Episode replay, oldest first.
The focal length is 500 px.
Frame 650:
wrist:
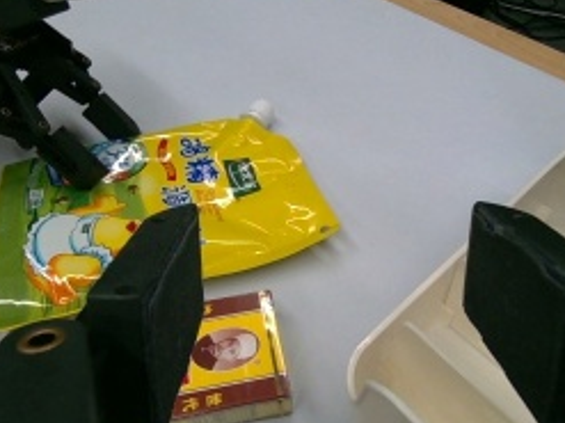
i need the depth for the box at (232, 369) Roughly 23.7 centimetres.
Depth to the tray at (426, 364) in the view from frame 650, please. Roughly 24.1 centimetres.
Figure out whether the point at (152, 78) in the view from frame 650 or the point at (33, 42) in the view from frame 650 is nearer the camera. The point at (33, 42) in the view from frame 650.
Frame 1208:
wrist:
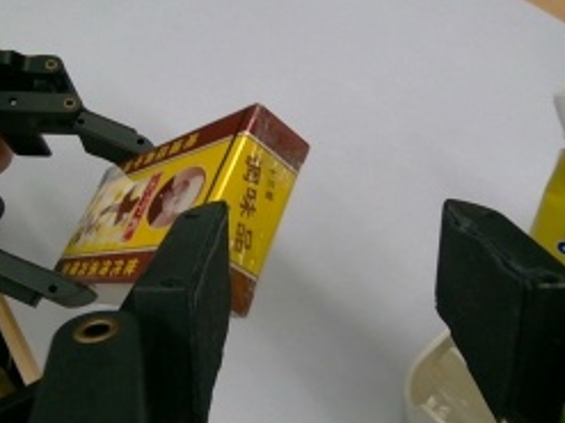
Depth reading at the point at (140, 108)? Roughly 43.0 centimetres.
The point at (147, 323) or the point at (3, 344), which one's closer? The point at (147, 323).
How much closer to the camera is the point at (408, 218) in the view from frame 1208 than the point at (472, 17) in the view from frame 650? 17.3 centimetres.
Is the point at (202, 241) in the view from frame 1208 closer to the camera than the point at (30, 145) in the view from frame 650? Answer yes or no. Yes.
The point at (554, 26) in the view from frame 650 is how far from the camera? Roughly 173.7 centimetres.
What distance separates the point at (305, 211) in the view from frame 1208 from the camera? Roughly 36.3 centimetres.
